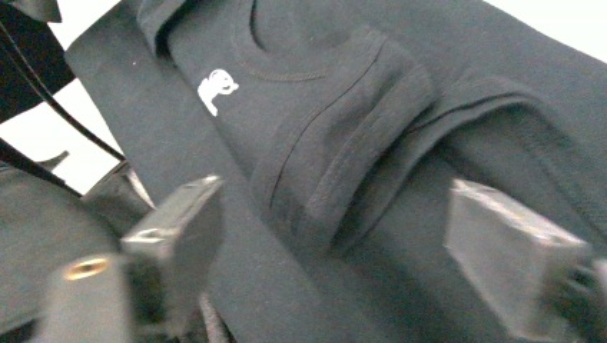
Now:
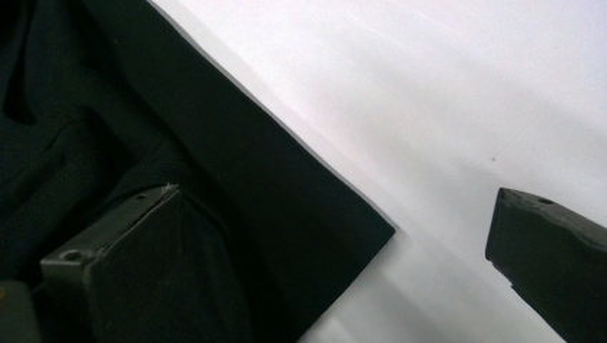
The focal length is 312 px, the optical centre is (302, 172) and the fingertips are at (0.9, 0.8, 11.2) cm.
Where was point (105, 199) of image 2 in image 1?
[432, 115]
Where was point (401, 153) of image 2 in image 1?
out of view
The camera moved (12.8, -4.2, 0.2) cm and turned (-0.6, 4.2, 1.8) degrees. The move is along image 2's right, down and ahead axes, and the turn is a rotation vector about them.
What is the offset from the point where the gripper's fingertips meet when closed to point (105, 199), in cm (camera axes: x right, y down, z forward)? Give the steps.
Match in image 1: (432, 115)
Lens distortion: small
Corrected for the turn = (432, 115) rotated by (0.6, -4.2, -1.8) degrees = (404, 110)
Disparity in x = 404 - 105 = 299 px
Pixels from centre = 404 - 302 = 102 px
Depth = (focal length · move right - pixels from centre · move ahead) / disparity = (312 · 12.8 - 102 · 0.2) / 299 = (3993.6 - 20.4) / 299 = 3973.2 / 299 = 13.3 cm
Right of the camera = (x - centre x) · depth / focal length = (105 - 302) · 13.3 / 312 = -8.4 cm
Down from the camera = (y - centre y) · depth / focal length = (199 - 172) · 13.3 / 312 = 1.2 cm
Offset = (right, down, depth) - fingertips = (-8.4, 1.2, 13.3) - (0.9, 0.8, 11.2) = (-9.3, 0.4, 2.1) cm
Between the fingers? no
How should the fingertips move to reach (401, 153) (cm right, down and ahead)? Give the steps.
Match in image 1: out of view, so can't triangulate
Depth by eye ≈ 13.8 cm
Right of the camera = (x - centre x) · depth / focal length = (401 - 302) · 13.8 / 312 = 4.4 cm
Down from the camera = (y - centre y) · depth / focal length = (153 - 172) · 13.8 / 312 = -0.8 cm
Offset = (right, down, depth) - fingertips = (4.4, -0.8, 13.8) - (0.9, 0.8, 11.2) = (3.5, -1.6, 2.6) cm
Between the fingers? no
